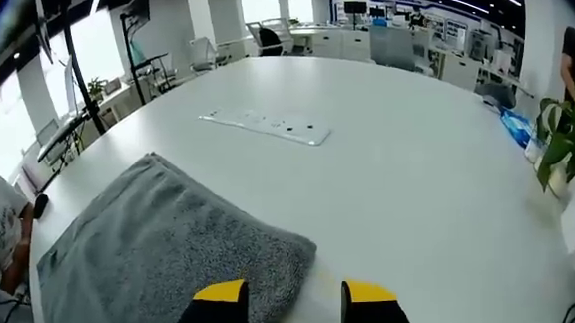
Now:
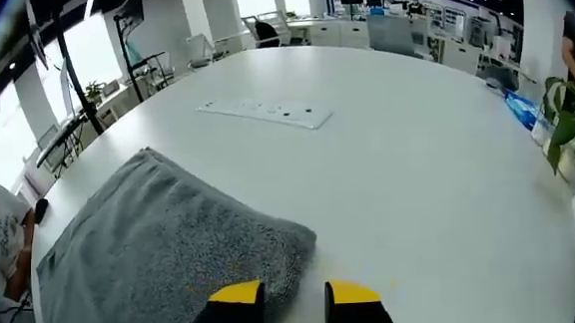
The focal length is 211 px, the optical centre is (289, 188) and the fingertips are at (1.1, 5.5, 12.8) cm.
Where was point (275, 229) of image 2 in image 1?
[280, 240]
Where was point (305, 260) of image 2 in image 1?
[306, 268]
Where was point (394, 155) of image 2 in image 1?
[391, 173]
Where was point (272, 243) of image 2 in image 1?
[277, 252]
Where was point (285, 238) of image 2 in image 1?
[290, 248]
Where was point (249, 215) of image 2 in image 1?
[255, 226]
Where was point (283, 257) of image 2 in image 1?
[287, 265]
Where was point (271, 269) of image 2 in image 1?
[276, 275]
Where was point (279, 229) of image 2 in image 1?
[283, 240]
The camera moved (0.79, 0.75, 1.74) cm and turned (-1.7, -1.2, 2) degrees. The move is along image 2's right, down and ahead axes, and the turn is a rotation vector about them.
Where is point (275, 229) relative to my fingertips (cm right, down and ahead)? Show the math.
In image 1: (280, 240)
Lens distortion: too large to triangulate
Depth ~ 16.0 cm
Right of the camera = (x - centre x) * depth / focal length = (275 - 289) * 16.0 / 211 = -1.1 cm
Down from the camera = (y - centre y) * depth / focal length = (229 - 188) * 16.0 / 211 = 3.1 cm
Offset = (right, down, depth) - fingertips = (-1.1, 3.1, 16.0) - (1.1, 5.5, 12.8) = (-2.2, -2.4, 3.2) cm
Between the fingers? no
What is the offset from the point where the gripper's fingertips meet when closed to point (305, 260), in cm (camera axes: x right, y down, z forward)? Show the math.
In image 1: (306, 268)
Lens distortion: small
Without the rotation = (306, 268) rotated by (1.7, 1.2, -2) degrees = (313, 260)
Shift in x = 313 - 305 = 8 px, too small to triangulate
Depth ~ 14.8 cm
Right of the camera ~ 1.2 cm
Down from the camera ~ 5.3 cm
Offset = (right, down, depth) - fingertips = (1.2, 5.3, 14.8) - (1.1, 5.5, 12.8) = (0.1, -0.2, 2.0) cm
Between the fingers? no
